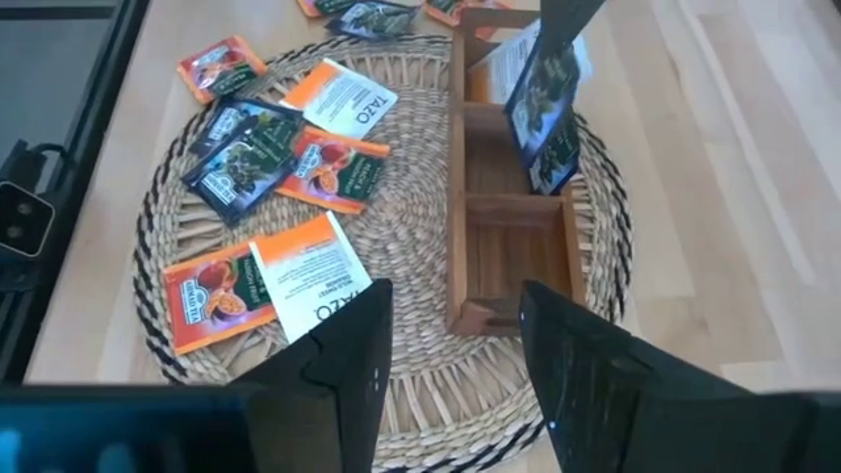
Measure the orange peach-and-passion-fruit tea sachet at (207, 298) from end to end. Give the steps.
True size ≈ 6.5 cm
Edges: (169, 312), (262, 279)
Apparent size = √((262 − 169)² + (312 − 279)²) = 99 px
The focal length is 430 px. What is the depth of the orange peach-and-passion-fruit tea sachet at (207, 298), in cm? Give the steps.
Distance from the camera = focal length × true size ÷ apparent size = 430 × 6.5 ÷ 99 = 28.2 cm
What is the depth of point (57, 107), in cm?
37.5
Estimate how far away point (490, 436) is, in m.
0.267
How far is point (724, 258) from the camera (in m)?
0.322
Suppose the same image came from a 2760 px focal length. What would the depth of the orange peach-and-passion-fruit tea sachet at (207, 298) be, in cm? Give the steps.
Distance from the camera = focal length × true size ÷ apparent size = 2760 × 6.5 ÷ 99 = 181.2 cm
